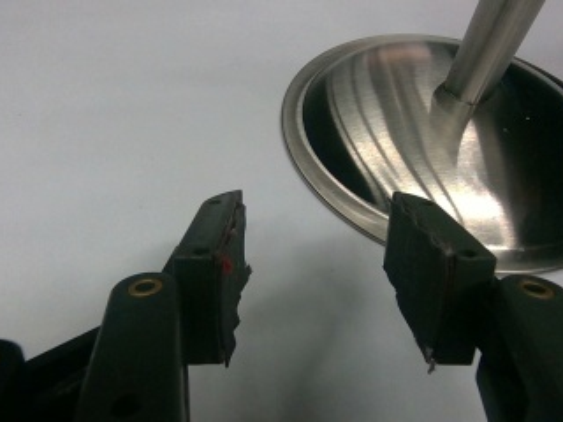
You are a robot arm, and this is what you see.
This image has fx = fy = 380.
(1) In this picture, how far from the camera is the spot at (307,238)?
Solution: Roughly 12.8 centimetres.
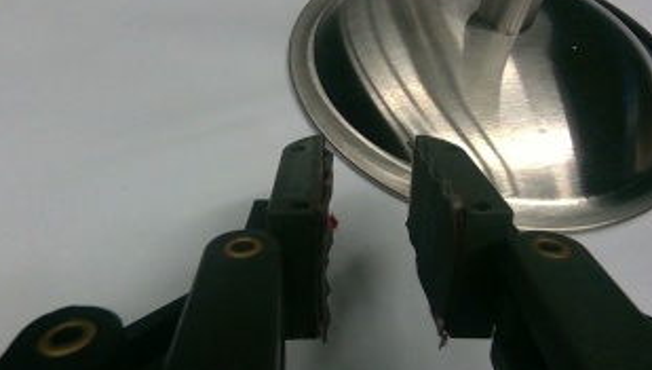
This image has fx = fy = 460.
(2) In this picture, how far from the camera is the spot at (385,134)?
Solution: Roughly 13.9 centimetres.
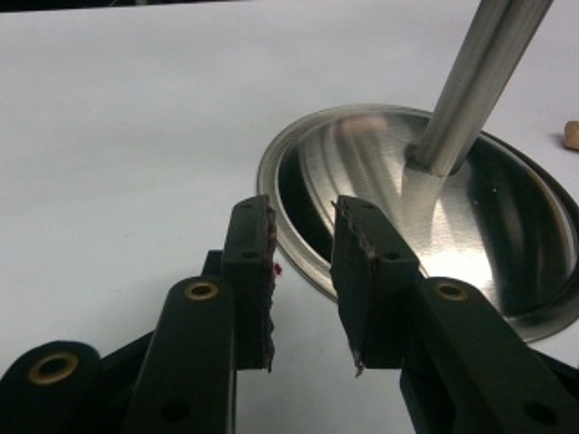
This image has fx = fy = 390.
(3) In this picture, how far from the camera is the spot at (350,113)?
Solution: Roughly 21.2 centimetres.
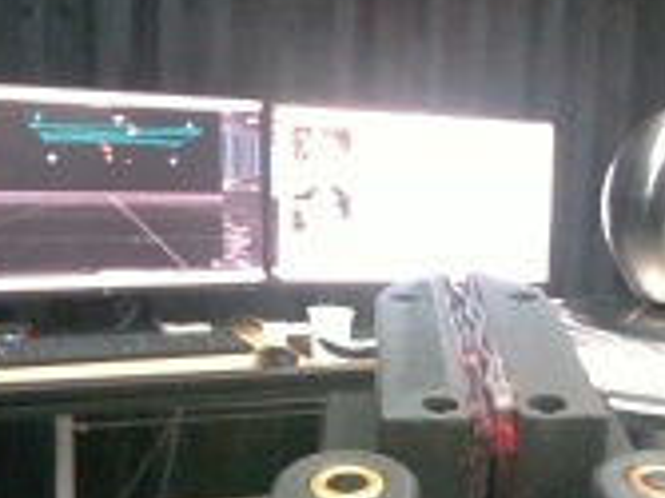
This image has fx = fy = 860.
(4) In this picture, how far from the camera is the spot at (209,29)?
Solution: Roughly 193.8 centimetres.
